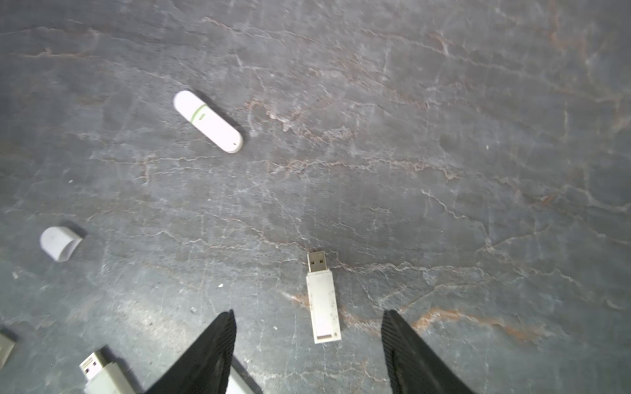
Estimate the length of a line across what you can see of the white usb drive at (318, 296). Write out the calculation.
Physical size ≈ 1.8 cm
Edges: (308, 298), (335, 294)
Size in pixels = √((335 - 308)² + (298 - 294)²) = 27 px
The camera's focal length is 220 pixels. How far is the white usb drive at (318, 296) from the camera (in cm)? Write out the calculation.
Distance = focal length · physical size / size in pixels = 220 · 1.8 / 27 = 14.7 cm
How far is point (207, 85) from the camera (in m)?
0.174
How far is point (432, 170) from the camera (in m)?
0.163
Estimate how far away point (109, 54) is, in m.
0.179
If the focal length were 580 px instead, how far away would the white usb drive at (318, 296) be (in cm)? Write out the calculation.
Distance = focal length · physical size / size in pixels = 580 · 1.8 / 27 = 38.7 cm
